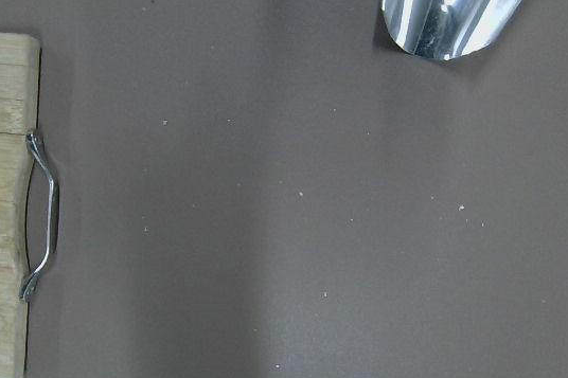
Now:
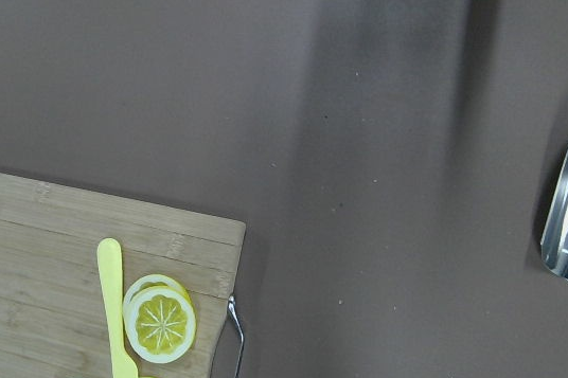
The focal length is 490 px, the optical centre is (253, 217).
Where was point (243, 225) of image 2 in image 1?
[29, 38]
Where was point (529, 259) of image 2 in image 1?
[377, 39]
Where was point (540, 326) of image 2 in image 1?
[395, 117]
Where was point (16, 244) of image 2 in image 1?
out of view
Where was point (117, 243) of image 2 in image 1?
out of view
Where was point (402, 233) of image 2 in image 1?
[228, 27]
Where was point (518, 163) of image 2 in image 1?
out of view
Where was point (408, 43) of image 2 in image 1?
out of view
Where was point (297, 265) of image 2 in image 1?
[108, 84]
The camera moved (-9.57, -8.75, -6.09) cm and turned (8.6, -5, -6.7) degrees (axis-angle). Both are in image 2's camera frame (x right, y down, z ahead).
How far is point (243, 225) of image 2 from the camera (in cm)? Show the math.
Match in image 1: (29, 38)
Lens distortion: small
Corrected for the turn = (29, 38) rotated by (-8.6, 5, 6.7) degrees = (104, 102)
Shift in x = 104 − 243 = -139 px
Pixels from centre = 104 − 253 = -149 px
Depth = (focal length × move right − pixels from centre × move ahead) / shift = (490 × (-9.57) − (-149) × (-6.09)) / (-139) = (-4689.3 − 907.41) / (-139) = -5596.71 / (-139) = 40.3 cm
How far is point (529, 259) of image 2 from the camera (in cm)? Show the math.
Match in image 1: (377, 39)
Lens distortion: small
Corrected for the turn = (377, 39) rotated by (-8.6, 5, 6.7) degrees = (433, 132)
Shift in y = 132 − 259 = -127 px
Pixels from centre = 132 − 217 = -85 px
Depth = (focal length × move down − pixels from centre × move ahead) / shift = (490 × (-8.75) − (-85) × (-6.09)) / (-127) = (-4287.5 − 517.65) / (-127) = -4805.15 / (-127) = 37.8 cm
